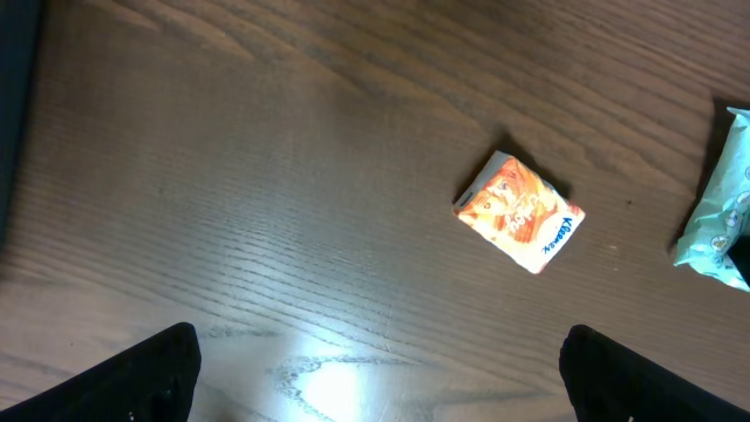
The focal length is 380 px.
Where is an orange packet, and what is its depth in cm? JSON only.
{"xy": [511, 206], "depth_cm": 24.7}
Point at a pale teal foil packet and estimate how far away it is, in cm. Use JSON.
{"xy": [717, 224], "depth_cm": 28.0}
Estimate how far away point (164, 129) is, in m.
0.251
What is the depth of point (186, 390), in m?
0.094
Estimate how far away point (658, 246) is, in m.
0.292
